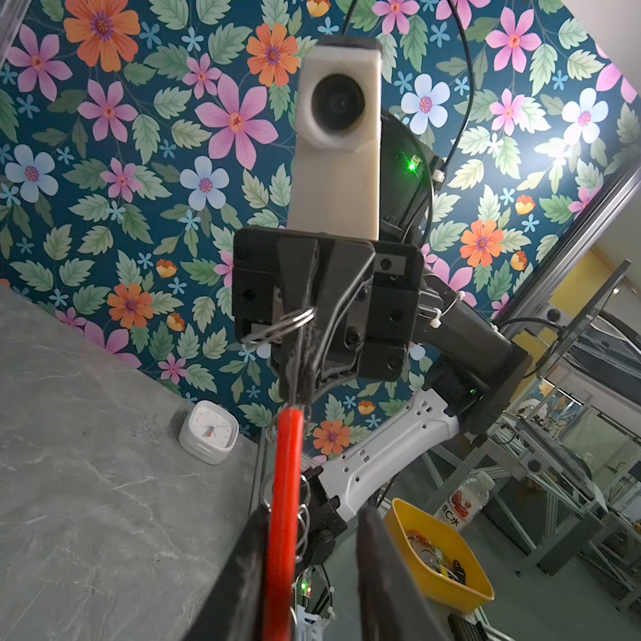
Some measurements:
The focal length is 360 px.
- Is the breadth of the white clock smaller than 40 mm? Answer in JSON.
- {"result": false}
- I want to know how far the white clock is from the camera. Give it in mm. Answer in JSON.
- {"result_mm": 614}
